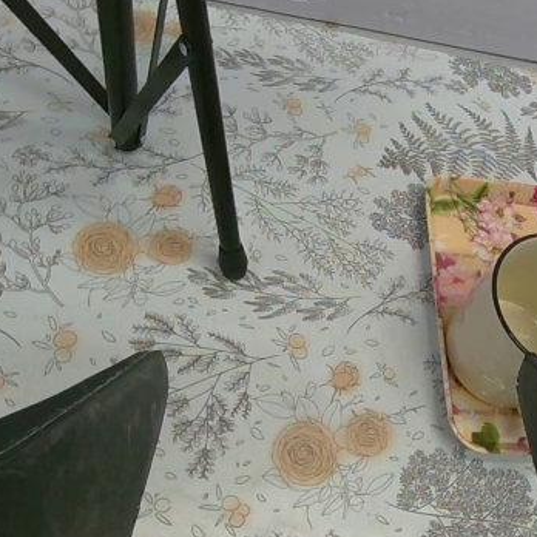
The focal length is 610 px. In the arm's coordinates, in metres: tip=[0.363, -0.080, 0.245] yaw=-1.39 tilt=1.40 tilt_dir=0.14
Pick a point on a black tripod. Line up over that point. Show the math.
Black tripod: pixel (130, 124)
Where the gripper would land: (239, 517)
Gap right in the image ≈ -0.096 m
Gap up in the image ≈ 0.212 m
Image right, in the arm's axes = (cos(yaw), sin(yaw)) = (cos(-1.39), sin(-1.39)) = (0.180, -0.984)
Image up, in the arm's axes = (-sin(yaw), cos(yaw)) = (0.984, 0.180)
Move = gap right × image right + gap up × image up = -0.096 × (0.180, -0.984) + 0.212 × (0.984, 0.180) = (0.191, 0.133) m
Target = tip + move = (0.363, -0.080) + (0.191, 0.133) = (0.554, 0.053) m
Distance to move = √(0.191² + 0.133²) = 0.233 m
Lined up before moving (within 0.02 m)? 0.233 ≥ 0.02, so no
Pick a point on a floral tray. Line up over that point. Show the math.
Floral tray: pixel (476, 216)
Where the gripper would land: (239, 517)
Gap right in the image ≈ 0.158 m
Gap up in the image ≈ 0.228 m
Image right, in the arm's axes = (cos(yaw), sin(yaw)) = (cos(-1.39), sin(-1.39)) = (0.180, -0.984)
Image up, in the arm's axes = (-sin(yaw), cos(yaw)) = (0.984, 0.180)
Move = gap right × image right + gap up × image up = 0.158 × (0.180, -0.984) + 0.228 × (0.984, 0.180) = (0.253, -0.114) m
Target = tip + move = (0.363, -0.080) + (0.253, -0.114) = (0.616, -0.194) m
Distance to move = √(0.253² + (-0.114)²) = 0.277 m
Lined up before moving (within 0.02 m)? 0.277 ≥ 0.02, so no
